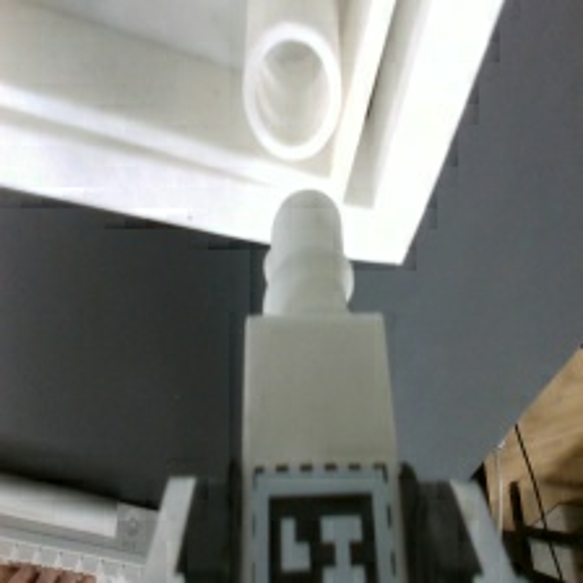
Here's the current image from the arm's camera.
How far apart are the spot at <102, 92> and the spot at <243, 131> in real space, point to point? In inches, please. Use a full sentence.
distance from the spot at <102, 92> to the spot at <243, 131> is roughly 1.9 inches
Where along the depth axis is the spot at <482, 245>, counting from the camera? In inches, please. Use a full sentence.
Relative to the camera, the spot at <482, 245> sits at a depth of 8.7 inches.
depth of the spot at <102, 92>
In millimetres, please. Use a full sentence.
The spot at <102, 92> sits 143 millimetres from the camera.
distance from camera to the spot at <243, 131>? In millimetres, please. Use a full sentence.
The camera sees the spot at <243, 131> at a depth of 152 millimetres.
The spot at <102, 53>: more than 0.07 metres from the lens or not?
yes
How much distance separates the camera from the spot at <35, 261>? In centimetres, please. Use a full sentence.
The spot at <35, 261> is at a depth of 22.9 centimetres.
